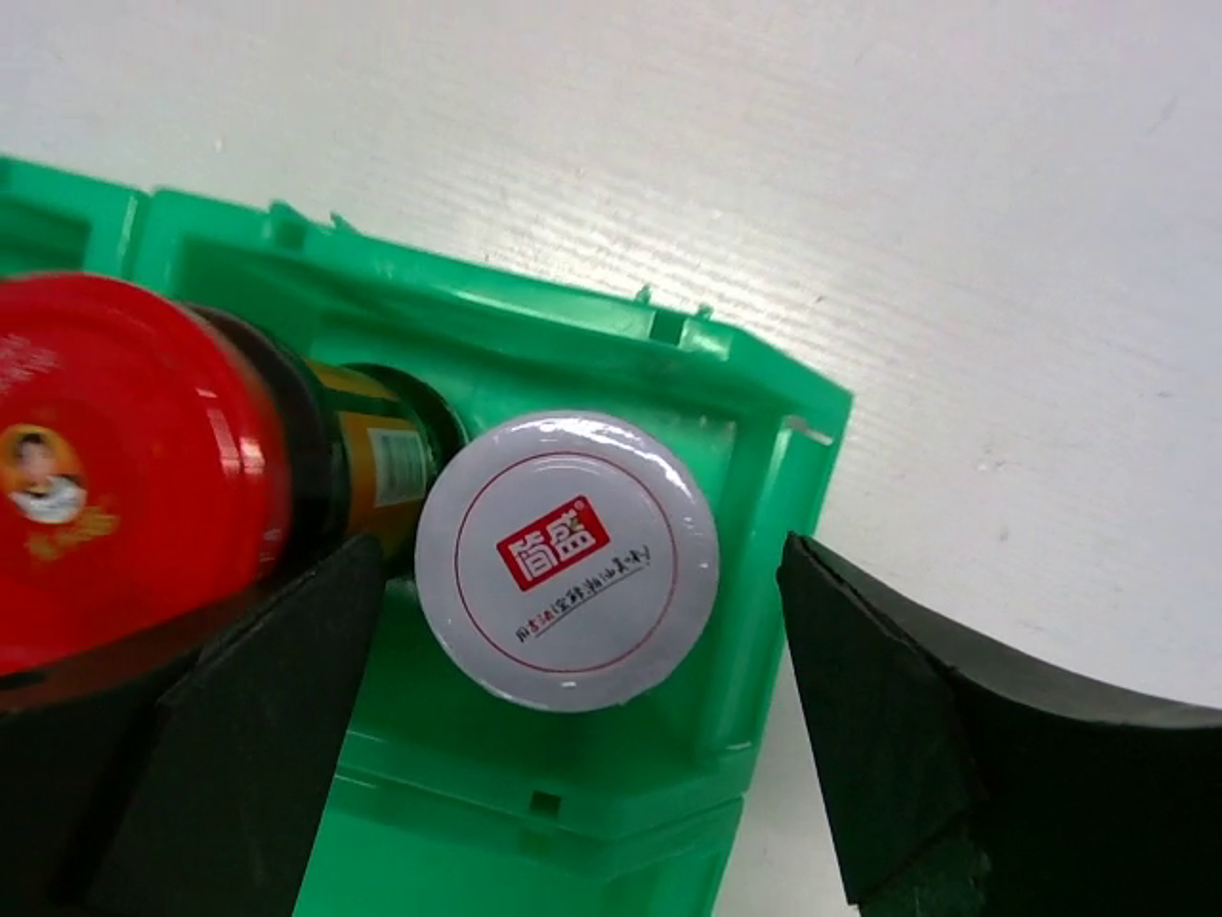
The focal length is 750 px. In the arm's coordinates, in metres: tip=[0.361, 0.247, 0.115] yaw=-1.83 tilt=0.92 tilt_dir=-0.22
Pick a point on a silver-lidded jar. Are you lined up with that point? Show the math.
Silver-lidded jar: at (568, 560)
Spot straight below the gripper: (579, 553)
Gap right in the picture ~ -0.003 m
Gap up in the picture ~ -0.001 m
Picture right, in the arm's axes = (cos(yaw), sin(yaw)) = (cos(-1.83), sin(-1.83)) = (-0.256, -0.967)
Picture up, in the arm's axes = (-sin(yaw), cos(yaw)) = (0.967, -0.256)
Move = gap right * picture right + gap up * picture up = -0.003 * (-0.256, -0.967) + (-0.001) * (0.967, -0.256) = (0.000, 0.003) m
New position = tip + move = (0.361, 0.247) + (0.000, 0.003) = (0.361, 0.250) m
Length of the move = sqrt(0.000**2 + 0.003**2) = 0.003 m
Lined up (within 0.02 m)? 0.003 < 0.02, so yes
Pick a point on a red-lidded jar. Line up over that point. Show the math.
Red-lidded jar: at (115, 459)
Spot straight below the gripper: (579, 553)
Gap right in the picture ~ -0.065 m
Gap up in the picture ~ 0.017 m
Picture right, in the arm's axes = (cos(yaw), sin(yaw)) = (cos(-1.83), sin(-1.83)) = (-0.256, -0.967)
Picture up, in the arm's axes = (-sin(yaw), cos(yaw)) = (0.967, -0.256)
Move = gap right * picture right + gap up * picture up = -0.065 * (-0.256, -0.967) + 0.017 * (0.967, -0.256) = (0.033, 0.059) m
New position = tip + move = (0.361, 0.247) + (0.033, 0.059) = (0.394, 0.306) m
Length of the move = sqrt(0.033**2 + 0.059**2) = 0.068 m
Lined up before the move (within 0.02 m)? 0.068 >= 0.02, so no
